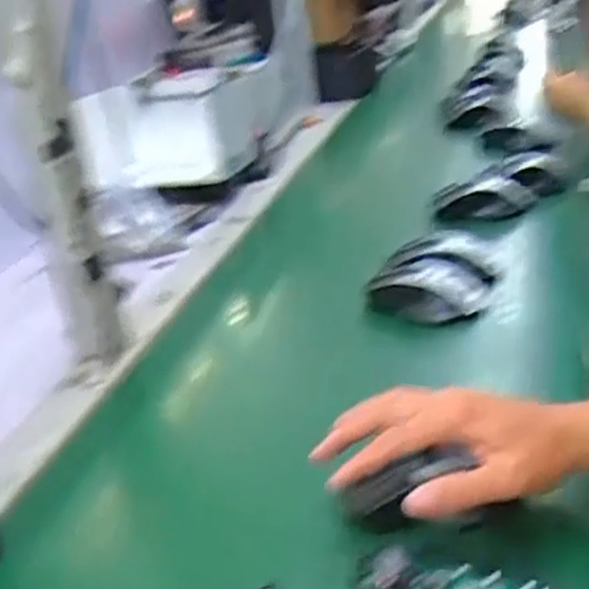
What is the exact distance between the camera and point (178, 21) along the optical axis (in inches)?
57.27

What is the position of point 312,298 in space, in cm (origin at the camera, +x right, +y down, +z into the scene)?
(2.5, 0.7, 112.3)

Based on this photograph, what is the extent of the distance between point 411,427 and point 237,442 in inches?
16.64

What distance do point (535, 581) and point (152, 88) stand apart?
101.5 cm

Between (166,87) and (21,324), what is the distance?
0.555 m

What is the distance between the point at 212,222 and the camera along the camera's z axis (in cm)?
106.5

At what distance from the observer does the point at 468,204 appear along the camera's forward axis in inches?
39.15

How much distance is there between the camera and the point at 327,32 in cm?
219.2

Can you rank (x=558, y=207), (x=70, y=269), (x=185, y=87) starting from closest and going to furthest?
1. (x=70, y=269)
2. (x=558, y=207)
3. (x=185, y=87)

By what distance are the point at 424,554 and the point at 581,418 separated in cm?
12.1

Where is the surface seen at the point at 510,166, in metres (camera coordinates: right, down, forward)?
(0.274, -0.161, 1.060)

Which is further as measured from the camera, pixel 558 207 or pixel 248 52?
pixel 248 52

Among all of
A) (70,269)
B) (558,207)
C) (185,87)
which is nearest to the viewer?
(70,269)

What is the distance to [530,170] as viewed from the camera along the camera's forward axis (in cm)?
105.7

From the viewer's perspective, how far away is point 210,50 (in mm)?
1338

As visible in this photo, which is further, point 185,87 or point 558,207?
point 185,87

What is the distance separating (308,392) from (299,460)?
0.149 m

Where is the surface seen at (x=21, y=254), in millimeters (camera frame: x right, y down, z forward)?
(-310, -44, 924)

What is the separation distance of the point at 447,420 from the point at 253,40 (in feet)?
3.144

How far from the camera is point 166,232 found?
1021mm

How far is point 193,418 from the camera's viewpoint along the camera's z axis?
2.915 feet

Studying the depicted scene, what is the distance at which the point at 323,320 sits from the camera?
1.106 m
